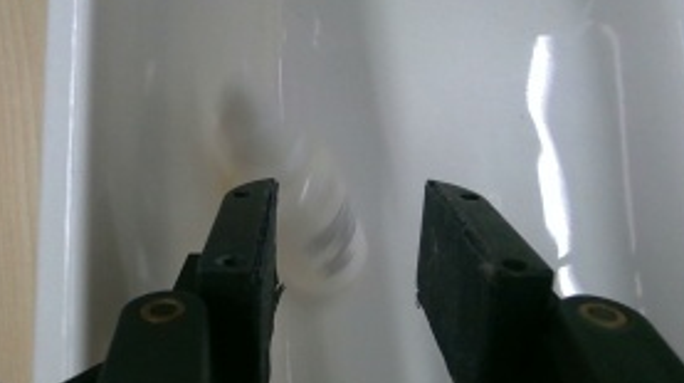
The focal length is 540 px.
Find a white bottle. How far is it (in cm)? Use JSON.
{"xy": [265, 151], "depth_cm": 19.9}
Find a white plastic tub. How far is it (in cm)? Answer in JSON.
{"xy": [534, 43], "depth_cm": 19.6}
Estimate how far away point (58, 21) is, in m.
0.08
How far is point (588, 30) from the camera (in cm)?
19.4
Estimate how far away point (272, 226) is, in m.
0.09
